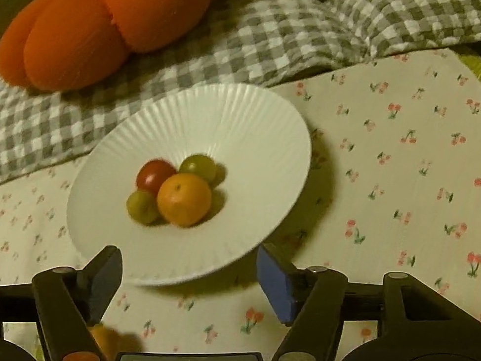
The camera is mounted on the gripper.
Q: How wide is the orange fruit at column 185, row 194, so I know how far to open the claw?
A) 9.2 centimetres B) 19.9 centimetres C) 4.2 centimetres
A: C
Q: camera to the white ribbed plate distance pls
A) 130.1 centimetres B) 261.8 centimetres C) 64.6 centimetres D) 32.1 centimetres
A: D
Q: How far off is the orange fruit at column 185, row 194 from whoever took this picture?
A) 7.7 centimetres B) 27.9 centimetres C) 53.2 centimetres D) 14.6 centimetres
A: B
Q: Can you measure the orange fruit at column 185, row 194 to the white ribbed plate at column 251, row 131?
A) 8.8 centimetres B) 6.0 centimetres C) 12.8 centimetres D) 18.8 centimetres
A: A
Q: Where along the depth axis is the red tomato, counting from the camera?
A) 31.2 centimetres B) 10.0 centimetres C) 17.7 centimetres
A: A
